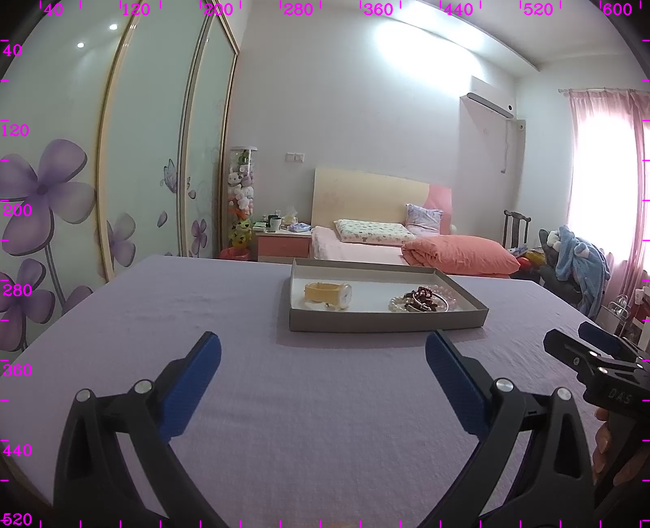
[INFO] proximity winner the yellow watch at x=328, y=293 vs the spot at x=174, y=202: The yellow watch at x=328, y=293.
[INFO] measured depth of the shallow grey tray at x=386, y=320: 32.8 centimeters.
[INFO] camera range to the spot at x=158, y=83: 77.6 centimeters.
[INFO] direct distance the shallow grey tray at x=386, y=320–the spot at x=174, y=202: 146.4 centimeters.
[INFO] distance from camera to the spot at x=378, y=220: 237.1 centimeters.
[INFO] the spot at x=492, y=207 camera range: 254.2 centimeters.
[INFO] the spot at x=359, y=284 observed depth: 49.1 centimeters.
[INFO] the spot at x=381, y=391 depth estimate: 23.2 centimeters.
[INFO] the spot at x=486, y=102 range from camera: 197.5 centimeters.
